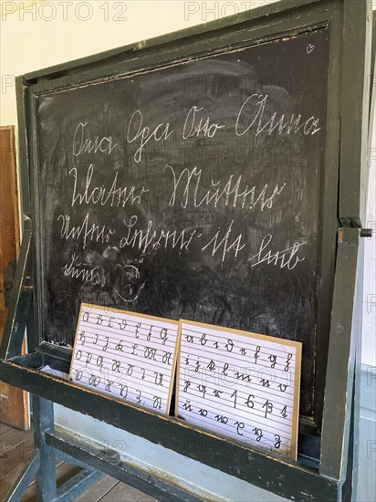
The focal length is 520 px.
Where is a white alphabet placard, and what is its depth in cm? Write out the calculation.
Pixel: (240, 384)
Opposite edges: (180, 337), (297, 430)
Size in pixels = sqrt((297 - 180)**2 + (430 - 337)**2) = 149 px
Physical size ~ 38.1 cm
Distance = focal length * physical size / size in pixels = 520 * 38.1 / 149 = 133.0 cm
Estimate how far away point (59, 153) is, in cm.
165.5
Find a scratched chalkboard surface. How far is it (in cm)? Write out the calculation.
Pixel: (190, 193)
Opposite edges: (39, 286), (324, 113)
Size in pixels = sqrt((324 - 39)**2 + (286 - 113)**2) = 333 px
Physical size ~ 90.3 cm
Distance = focal length * physical size / size in pixels = 520 * 90.3 / 333 = 141.0 cm
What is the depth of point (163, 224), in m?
1.473
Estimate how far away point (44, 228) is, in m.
1.718
